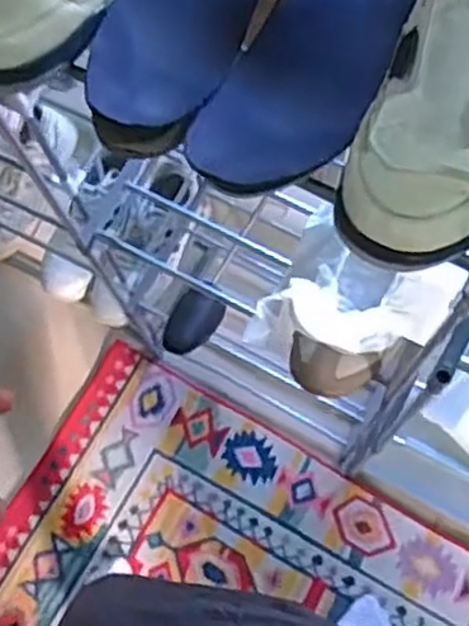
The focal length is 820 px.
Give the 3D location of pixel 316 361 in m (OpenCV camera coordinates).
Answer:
(0.085, 0.050, 0.849)

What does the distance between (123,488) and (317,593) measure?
397mm

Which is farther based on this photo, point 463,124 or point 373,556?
point 373,556

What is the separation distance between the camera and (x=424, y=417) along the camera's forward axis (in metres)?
1.05

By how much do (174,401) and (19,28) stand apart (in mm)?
1125

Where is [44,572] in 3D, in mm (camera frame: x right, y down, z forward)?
(-337, 462, 1527)

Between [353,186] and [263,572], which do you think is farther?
[263,572]

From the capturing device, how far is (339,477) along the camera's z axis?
1.51 metres

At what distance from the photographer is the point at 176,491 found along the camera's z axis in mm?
1527

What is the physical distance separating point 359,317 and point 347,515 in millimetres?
773

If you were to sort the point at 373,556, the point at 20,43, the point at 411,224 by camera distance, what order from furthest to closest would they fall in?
the point at 373,556 → the point at 20,43 → the point at 411,224

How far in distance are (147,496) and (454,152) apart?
3.957 ft

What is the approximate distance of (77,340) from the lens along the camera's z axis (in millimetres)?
1589

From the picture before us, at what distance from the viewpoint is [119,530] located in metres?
1.53

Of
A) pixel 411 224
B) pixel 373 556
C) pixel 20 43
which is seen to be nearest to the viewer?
pixel 411 224

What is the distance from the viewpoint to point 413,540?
1.47m

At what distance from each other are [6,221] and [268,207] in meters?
0.49

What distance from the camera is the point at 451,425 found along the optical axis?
1.03m

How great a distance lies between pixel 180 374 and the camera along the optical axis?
157.5cm

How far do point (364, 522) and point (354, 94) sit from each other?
1114 mm

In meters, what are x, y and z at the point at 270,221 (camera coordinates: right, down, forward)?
(0.059, -0.148, 1.305)

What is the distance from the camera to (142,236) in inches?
52.42
